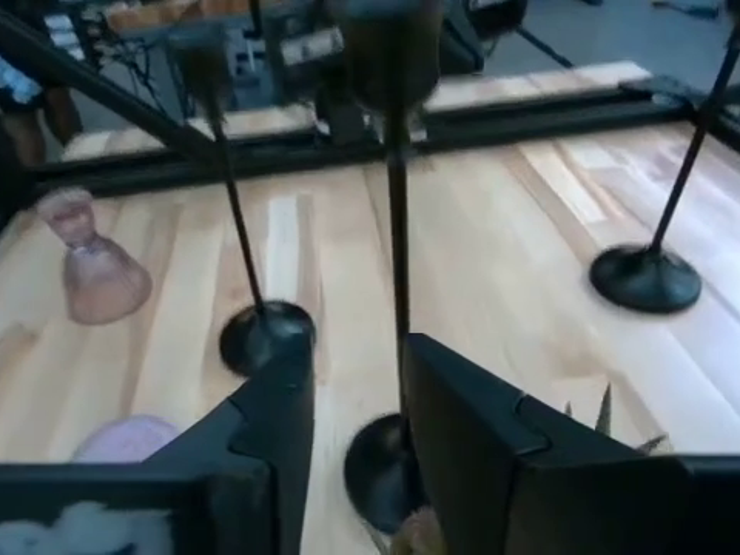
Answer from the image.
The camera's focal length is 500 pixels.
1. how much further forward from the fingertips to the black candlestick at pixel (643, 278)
About 22.1 cm.
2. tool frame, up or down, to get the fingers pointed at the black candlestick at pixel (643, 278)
Go down.
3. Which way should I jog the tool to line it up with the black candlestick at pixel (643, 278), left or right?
Going by the photo, right.
